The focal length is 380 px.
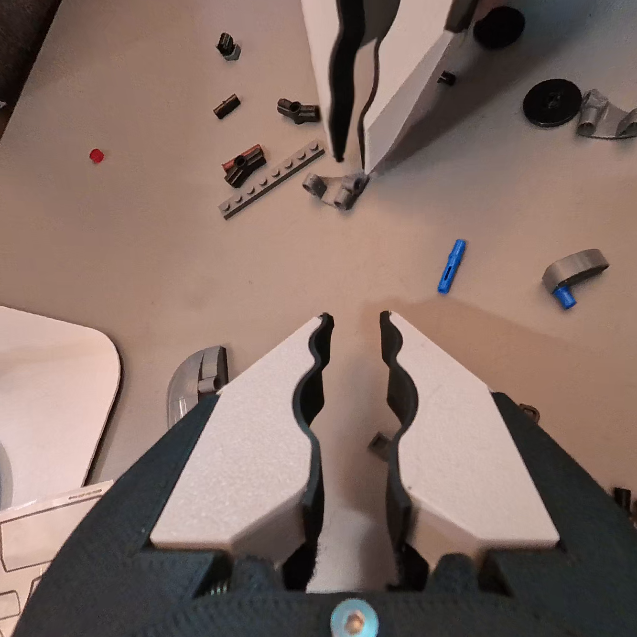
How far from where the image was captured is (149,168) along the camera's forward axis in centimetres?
25.5

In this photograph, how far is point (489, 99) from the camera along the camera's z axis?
0.619 feet

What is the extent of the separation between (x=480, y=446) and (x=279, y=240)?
157 mm

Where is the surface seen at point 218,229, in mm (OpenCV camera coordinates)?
(-52, -47, 223)

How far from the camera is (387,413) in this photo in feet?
0.525

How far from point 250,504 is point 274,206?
174 mm

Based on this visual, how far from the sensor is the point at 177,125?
0.258m

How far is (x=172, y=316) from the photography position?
0.215m

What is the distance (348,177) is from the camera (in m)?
0.200

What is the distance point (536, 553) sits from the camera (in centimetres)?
5.4

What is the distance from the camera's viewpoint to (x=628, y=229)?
14.9 centimetres

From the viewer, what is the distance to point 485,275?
0.536 ft

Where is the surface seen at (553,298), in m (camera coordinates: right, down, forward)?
(0.097, -0.008, 0.150)

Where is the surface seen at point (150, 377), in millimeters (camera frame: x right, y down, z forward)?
(-86, 32, 208)
